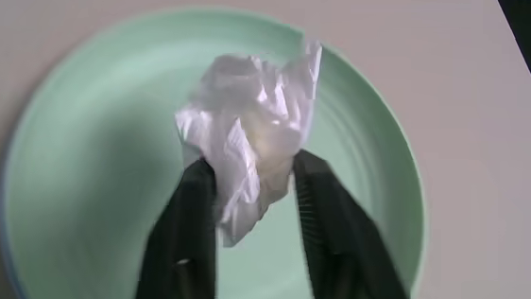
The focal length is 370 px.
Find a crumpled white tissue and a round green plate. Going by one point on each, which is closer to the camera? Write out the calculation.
Crumpled white tissue: at (248, 131), depth ~ 11.5 cm
Round green plate: at (89, 202), depth ~ 17.5 cm
Comparison: 11.5 < 17.5
Closer: crumpled white tissue
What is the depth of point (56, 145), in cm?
17.1
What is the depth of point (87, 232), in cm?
16.9
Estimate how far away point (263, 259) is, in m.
0.191
